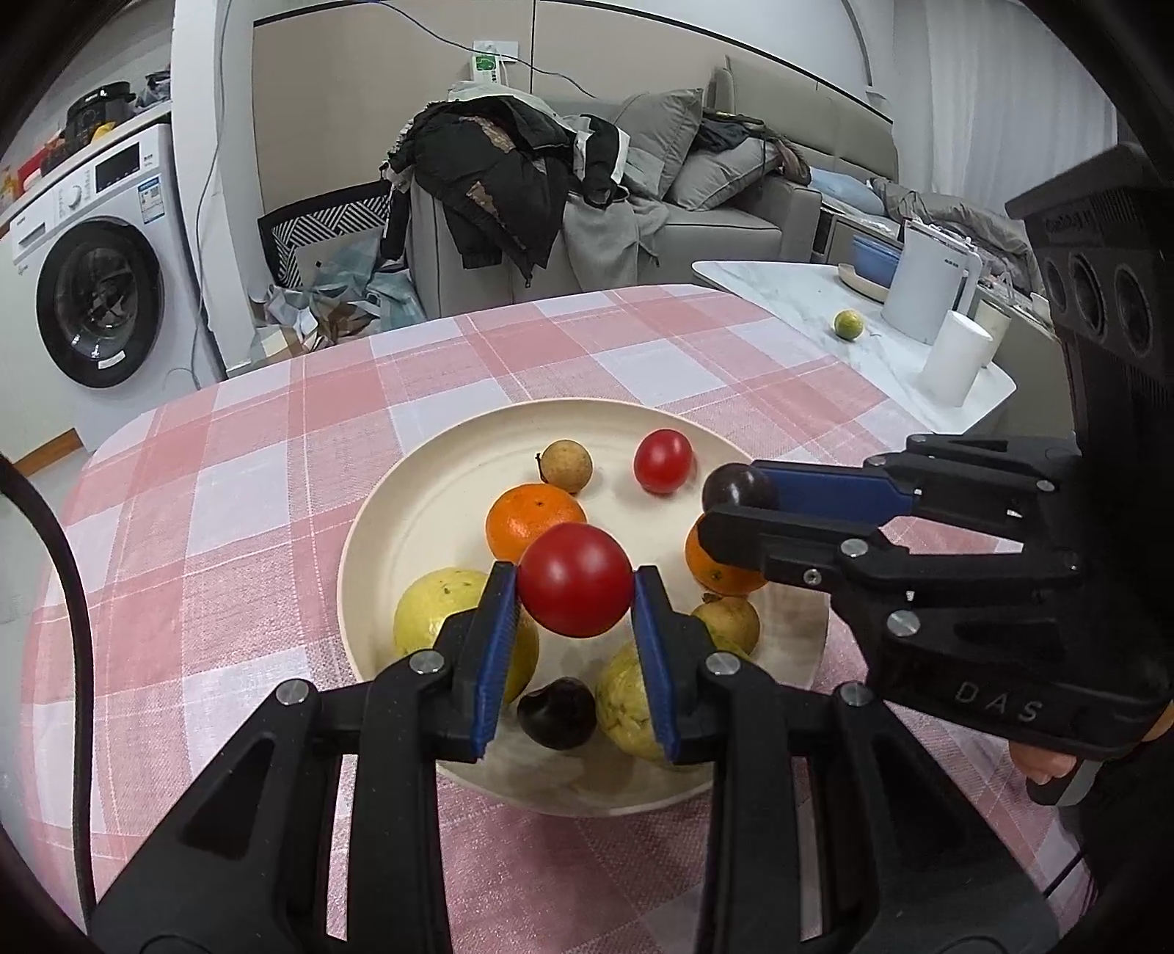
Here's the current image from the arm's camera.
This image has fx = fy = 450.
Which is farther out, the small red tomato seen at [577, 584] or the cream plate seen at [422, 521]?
The cream plate.
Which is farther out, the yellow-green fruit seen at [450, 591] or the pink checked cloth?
The pink checked cloth.
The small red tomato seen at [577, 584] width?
1.1 in.
